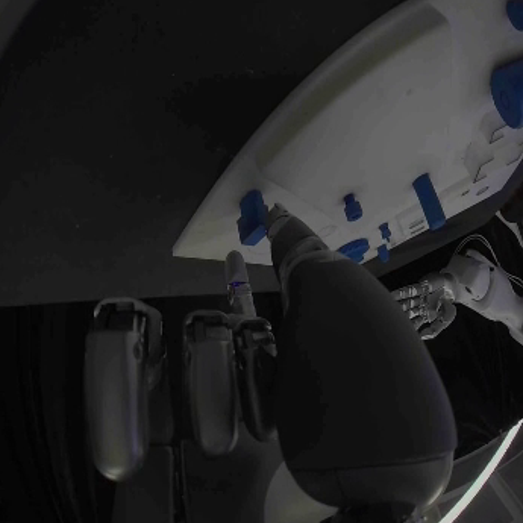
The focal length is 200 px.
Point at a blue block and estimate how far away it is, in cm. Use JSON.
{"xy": [425, 188], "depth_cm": 14.1}
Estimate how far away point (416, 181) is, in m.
0.145
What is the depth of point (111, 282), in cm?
17.7
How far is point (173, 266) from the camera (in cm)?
20.1
